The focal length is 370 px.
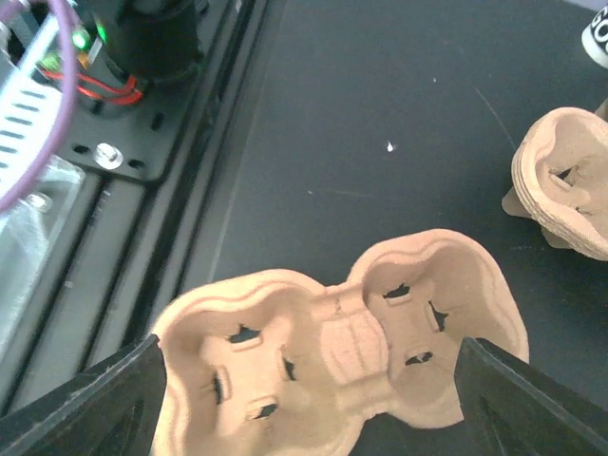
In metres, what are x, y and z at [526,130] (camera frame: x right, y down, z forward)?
(0.205, -0.089, 0.333)

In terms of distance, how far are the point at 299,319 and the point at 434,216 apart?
13.8 cm

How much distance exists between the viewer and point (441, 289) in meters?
0.252

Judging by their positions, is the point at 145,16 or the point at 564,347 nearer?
the point at 145,16

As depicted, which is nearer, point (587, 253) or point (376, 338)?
point (376, 338)

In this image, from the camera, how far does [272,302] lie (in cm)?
21.1

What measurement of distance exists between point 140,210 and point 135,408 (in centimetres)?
18.4

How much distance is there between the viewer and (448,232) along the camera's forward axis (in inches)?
9.18

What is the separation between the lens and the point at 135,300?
22.4cm

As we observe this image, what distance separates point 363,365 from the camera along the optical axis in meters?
0.194

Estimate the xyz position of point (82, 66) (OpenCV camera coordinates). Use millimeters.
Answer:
(-151, -112, 255)

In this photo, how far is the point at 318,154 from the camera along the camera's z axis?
0.933ft

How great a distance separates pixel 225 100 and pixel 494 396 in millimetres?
266

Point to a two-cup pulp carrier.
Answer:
(380, 323)

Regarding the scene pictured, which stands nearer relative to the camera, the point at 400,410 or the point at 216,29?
the point at 400,410

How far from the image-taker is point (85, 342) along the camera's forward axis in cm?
21.3

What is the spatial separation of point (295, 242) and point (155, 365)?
173 mm

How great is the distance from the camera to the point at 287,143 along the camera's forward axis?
28.2 centimetres
